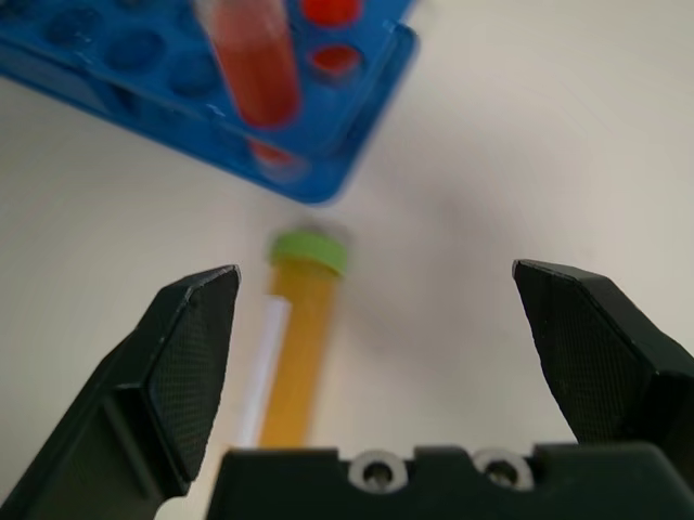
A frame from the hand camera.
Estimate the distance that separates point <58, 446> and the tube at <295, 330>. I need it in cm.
Around 12.6 centimeters.
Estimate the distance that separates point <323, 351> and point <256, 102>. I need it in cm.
Around 10.8 centimeters.
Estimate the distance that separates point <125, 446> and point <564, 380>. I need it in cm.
Around 7.8 centimeters.
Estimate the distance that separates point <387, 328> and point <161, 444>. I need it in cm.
Around 13.8 centimeters.
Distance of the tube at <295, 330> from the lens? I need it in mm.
Around 179 millimeters.
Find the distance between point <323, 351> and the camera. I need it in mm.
Around 188 millimeters.
